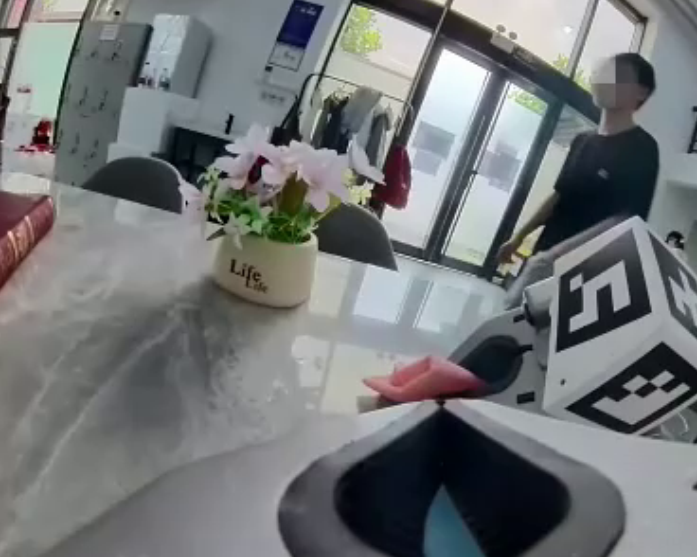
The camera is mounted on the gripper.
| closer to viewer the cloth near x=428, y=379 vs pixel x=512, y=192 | the cloth near x=428, y=379 |
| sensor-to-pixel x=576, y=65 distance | 2.21 m |
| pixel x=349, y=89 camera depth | 2.47 m |
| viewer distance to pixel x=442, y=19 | 2.27 m |
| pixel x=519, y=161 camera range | 2.78 m |
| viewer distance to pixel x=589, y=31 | 1.99 m |
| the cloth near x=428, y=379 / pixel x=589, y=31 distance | 4.64 m |
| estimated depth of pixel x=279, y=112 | 2.58 m |
